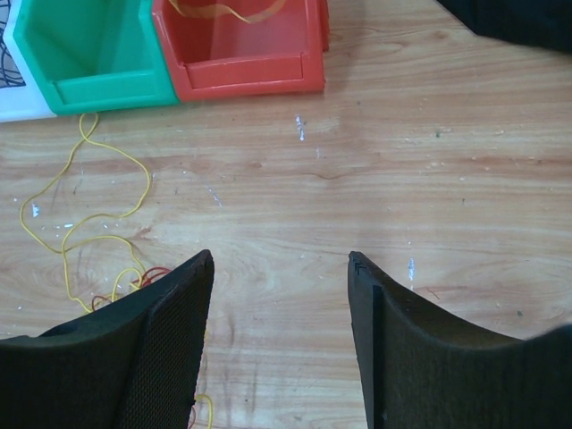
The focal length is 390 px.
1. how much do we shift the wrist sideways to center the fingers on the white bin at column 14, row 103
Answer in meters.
Should be 0.245 m left.
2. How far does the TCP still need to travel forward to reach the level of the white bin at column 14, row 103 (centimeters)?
I'd say 21.0 cm.
